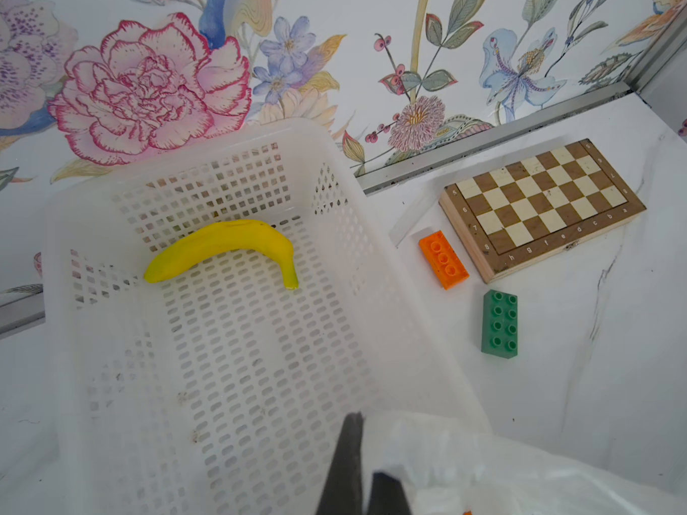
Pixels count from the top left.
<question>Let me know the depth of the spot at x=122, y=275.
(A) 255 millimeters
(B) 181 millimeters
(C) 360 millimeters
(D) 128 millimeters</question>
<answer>(C)</answer>
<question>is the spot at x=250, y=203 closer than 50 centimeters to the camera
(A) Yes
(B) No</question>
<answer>(A)</answer>
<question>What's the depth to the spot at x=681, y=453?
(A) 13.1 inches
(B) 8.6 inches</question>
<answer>(A)</answer>
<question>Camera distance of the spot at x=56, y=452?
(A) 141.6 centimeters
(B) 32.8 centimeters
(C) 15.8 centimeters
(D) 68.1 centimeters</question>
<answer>(B)</answer>
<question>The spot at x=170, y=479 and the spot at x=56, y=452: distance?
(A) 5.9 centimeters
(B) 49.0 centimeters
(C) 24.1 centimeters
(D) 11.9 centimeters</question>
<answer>(D)</answer>
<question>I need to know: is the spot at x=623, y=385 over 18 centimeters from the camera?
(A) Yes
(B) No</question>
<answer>(A)</answer>
